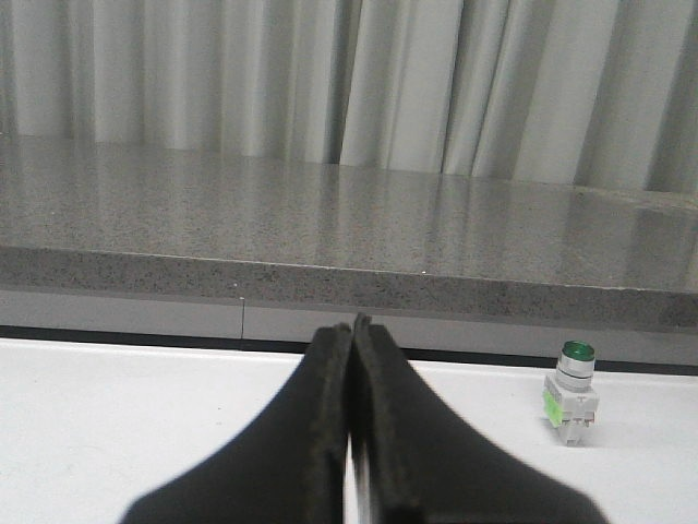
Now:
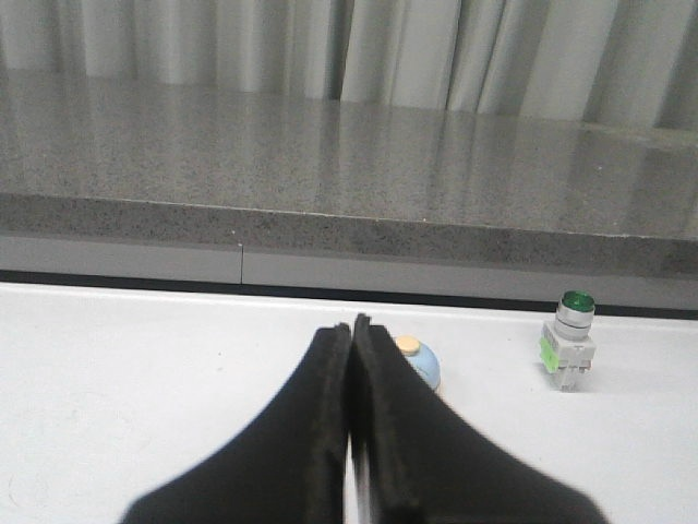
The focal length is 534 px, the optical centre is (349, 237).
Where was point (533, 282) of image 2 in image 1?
[534, 336]
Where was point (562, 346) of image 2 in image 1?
[565, 397]
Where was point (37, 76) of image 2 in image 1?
[47, 143]
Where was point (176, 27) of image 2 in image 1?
[183, 98]
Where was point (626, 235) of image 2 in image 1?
[622, 287]
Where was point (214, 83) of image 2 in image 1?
[218, 149]
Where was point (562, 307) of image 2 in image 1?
[563, 357]
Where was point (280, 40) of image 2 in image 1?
[282, 110]
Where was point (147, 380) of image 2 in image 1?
[145, 434]
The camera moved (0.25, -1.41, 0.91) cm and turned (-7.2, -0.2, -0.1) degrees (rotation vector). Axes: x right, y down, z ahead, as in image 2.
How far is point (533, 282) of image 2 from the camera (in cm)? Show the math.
Same point in image 1: (534, 336)
Lens distortion: small
Corrected for the turn = (534, 336) rotated by (7.2, 0.2, 0.1) degrees = (533, 268)
Shift in y = 268 - 282 = -14 px
Pixels from centre = 268 - 237 = 31 px
Depth = (focal length * move down - pixels from centre * move ahead) / shift = (534 * (-1.41) - 31 * 0.91) / (-14) = (-752.94 - 28.21) / (-14) = -781.15 / (-14) = 55.8 cm
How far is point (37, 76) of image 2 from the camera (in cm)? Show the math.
Same point in image 1: (47, 143)
Lens distortion: small
Corrected for the turn = (47, 143) rotated by (7.2, 0.2, 0.1) degrees = (40, 72)
Shift in y = 72 - 76 = -4 px, too small to triangulate
Estimated depth ≈ 101.1 cm
